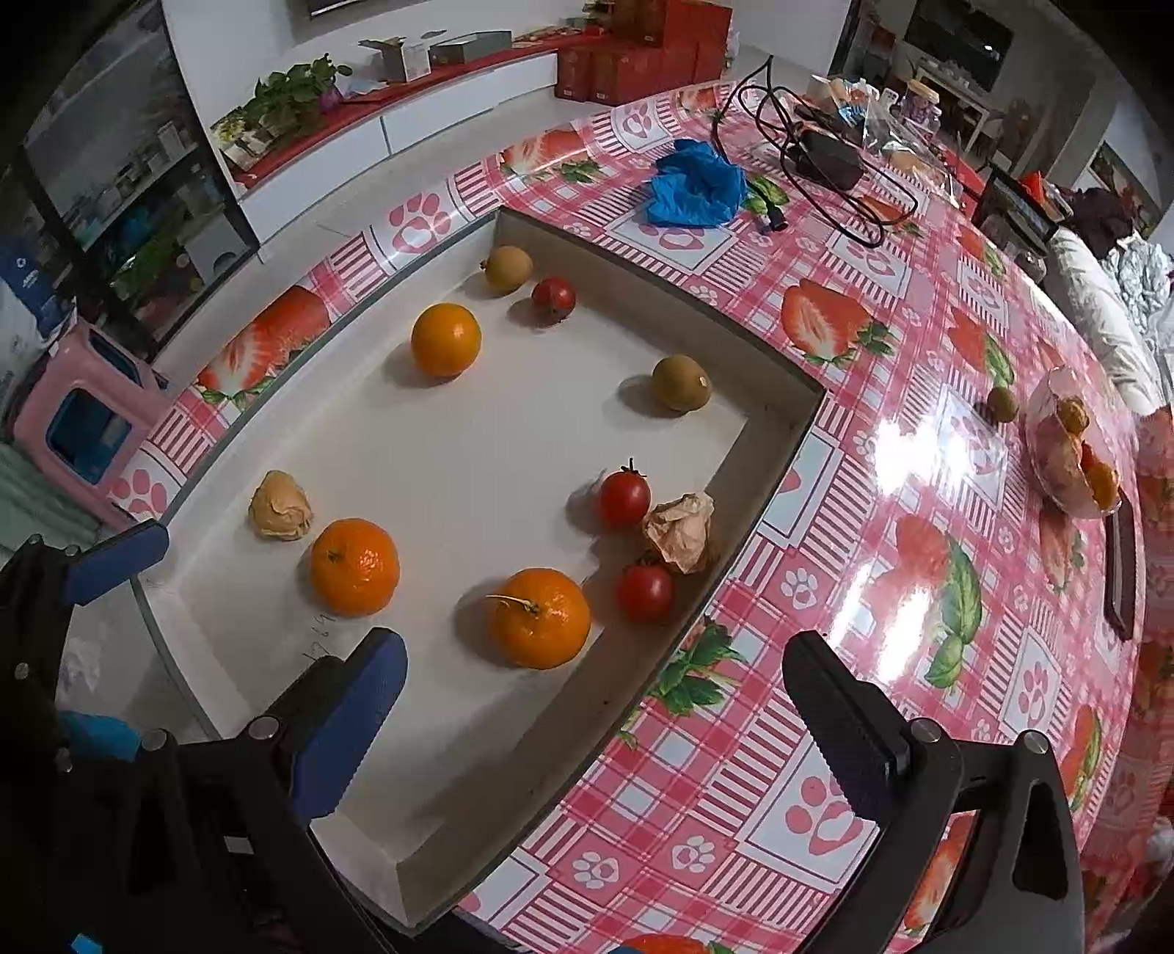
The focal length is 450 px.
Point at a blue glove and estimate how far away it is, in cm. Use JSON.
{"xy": [695, 187], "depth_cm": 27.7}
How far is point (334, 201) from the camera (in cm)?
106.2
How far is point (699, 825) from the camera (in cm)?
14.6
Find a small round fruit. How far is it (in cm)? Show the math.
Pixel: (682, 385)
Edges: (652, 383), (710, 383)
Apparent size = 710 − 652 = 58 px
True size ≈ 2.6 cm
Distance = focal length × true size ÷ apparent size = 450 × 2.6 ÷ 58 = 20.2 cm
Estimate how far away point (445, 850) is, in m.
0.14
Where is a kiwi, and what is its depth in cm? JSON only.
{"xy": [507, 269], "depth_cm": 21.6}
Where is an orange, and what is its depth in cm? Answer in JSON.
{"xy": [352, 555], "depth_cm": 14.6}
